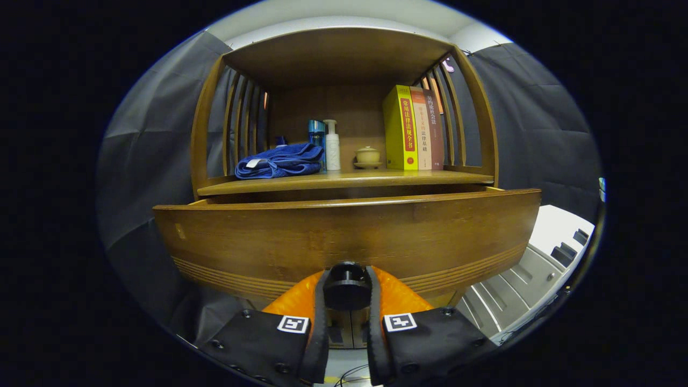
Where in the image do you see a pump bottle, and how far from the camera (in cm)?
(332, 146), 53.2 cm

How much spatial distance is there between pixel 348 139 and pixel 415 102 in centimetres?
27.2

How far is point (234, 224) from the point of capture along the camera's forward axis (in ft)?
0.47

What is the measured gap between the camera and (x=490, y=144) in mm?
223

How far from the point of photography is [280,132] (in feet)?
1.84

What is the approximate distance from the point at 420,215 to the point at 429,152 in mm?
347

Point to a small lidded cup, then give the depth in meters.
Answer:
[367,156], 0.503 meters

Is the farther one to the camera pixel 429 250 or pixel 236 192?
pixel 236 192

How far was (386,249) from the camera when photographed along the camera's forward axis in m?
0.15

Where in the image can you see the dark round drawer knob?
(347, 287)

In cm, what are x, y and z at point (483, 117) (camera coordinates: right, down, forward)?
(25.0, -17.7, 21.6)

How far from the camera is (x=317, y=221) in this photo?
0.14 m

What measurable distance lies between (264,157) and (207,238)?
26.8 cm

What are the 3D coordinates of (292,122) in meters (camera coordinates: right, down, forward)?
(-0.201, -0.320, 0.553)

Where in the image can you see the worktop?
[344, 181]

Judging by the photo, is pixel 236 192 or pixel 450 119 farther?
pixel 450 119

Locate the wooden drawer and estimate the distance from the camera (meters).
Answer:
(344,236), 0.146 meters

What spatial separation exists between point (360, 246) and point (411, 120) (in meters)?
0.41

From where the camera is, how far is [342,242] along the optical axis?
0.483 feet

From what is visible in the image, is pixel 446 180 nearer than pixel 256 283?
No

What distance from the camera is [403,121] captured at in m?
0.40

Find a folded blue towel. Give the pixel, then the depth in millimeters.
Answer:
(280, 161), 326 millimeters

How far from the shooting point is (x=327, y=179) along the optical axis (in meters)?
0.26
